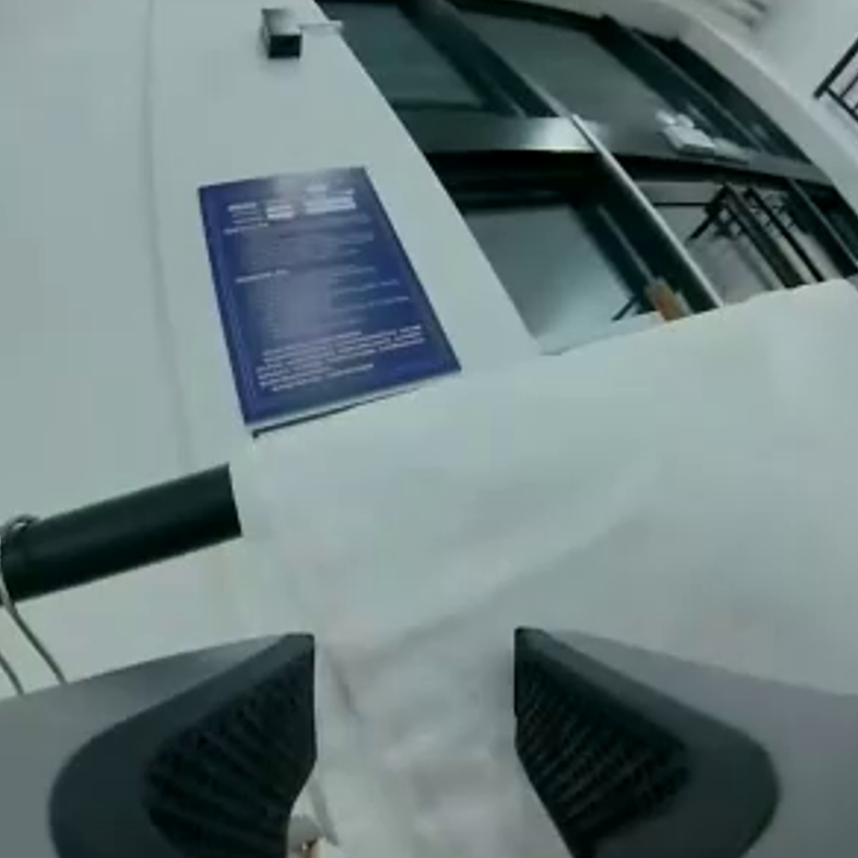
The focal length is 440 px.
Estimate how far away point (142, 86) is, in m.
0.779
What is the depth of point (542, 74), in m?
2.194
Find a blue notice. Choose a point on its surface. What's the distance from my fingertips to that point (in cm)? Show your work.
Where the fingertips would meet: at (446, 623), depth ≈ 11.0 cm
Blue notice: at (330, 292), depth ≈ 62.4 cm
Ahead = object depth − fingertip depth = 62.4 − 11.0 = 51.4 cm
Right of the fingertips ≈ -13.1 cm
Down from the fingertips ≈ -23.7 cm
Total distance = √(ahead² + right² + down²) = √(51.4² + (-13.1)² + (-23.7)²) = 58.1 cm
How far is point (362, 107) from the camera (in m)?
0.855
